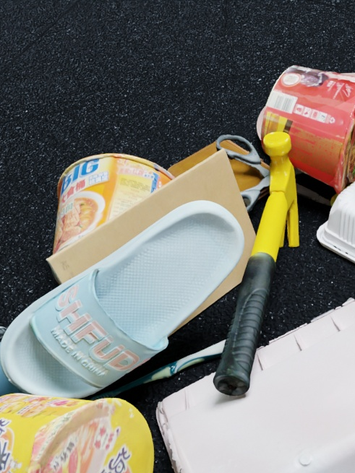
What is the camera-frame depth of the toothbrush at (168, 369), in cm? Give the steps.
Opposite edges: (90, 399), (226, 341)
Actual size across the view ≈ 14.6 cm
Apparent size = sqrt((226 - 90)^2 + (399 - 341)^2) = 148 px
Focal length ≈ 660 px
Depth = focal length * actual size / apparent size = 660 * 14.6 / 148 = 65.1 cm
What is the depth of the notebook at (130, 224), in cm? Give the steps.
Opposite edges: (57, 282), (233, 170)
Actual size across the view ≈ 21.2 cm
Apparent size = sqrt((233 - 57)^2 + (282 - 170)^2) = 209 px
Depth = focal length * actual size / apparent size = 660 * 21.2 / 209 = 66.9 cm
